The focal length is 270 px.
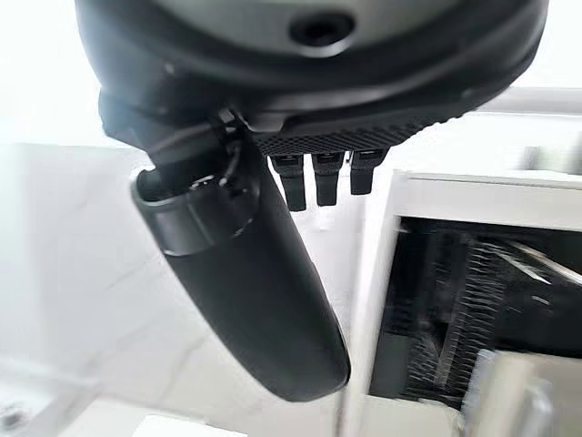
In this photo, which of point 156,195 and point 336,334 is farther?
point 336,334

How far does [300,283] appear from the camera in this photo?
74 mm

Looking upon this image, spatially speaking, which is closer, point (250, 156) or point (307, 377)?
point (250, 156)

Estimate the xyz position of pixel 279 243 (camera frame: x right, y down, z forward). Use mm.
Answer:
(-2, 4, 68)

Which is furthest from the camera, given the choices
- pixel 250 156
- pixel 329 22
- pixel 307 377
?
pixel 307 377

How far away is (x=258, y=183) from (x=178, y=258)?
0.026 meters

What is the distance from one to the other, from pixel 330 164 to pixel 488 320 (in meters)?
0.776

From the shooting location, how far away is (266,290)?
0.070m

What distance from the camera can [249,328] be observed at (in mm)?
75

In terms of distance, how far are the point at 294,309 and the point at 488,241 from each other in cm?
74.2

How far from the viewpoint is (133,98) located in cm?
5.0

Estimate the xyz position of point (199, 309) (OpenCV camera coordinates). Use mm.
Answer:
(-25, 23, 76)

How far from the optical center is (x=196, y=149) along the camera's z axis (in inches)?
2.27

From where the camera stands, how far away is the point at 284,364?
8.4 centimetres

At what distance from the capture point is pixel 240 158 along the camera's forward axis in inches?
2.41

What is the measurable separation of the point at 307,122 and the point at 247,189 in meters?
0.020

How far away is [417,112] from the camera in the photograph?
0.055 metres

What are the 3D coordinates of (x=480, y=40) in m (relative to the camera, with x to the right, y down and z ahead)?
(0.031, -0.030, 0.044)

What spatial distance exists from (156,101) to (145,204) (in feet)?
0.068

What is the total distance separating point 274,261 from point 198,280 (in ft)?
0.063

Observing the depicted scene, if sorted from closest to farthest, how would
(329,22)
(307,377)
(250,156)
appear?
(329,22) < (250,156) < (307,377)

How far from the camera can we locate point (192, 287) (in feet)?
0.229
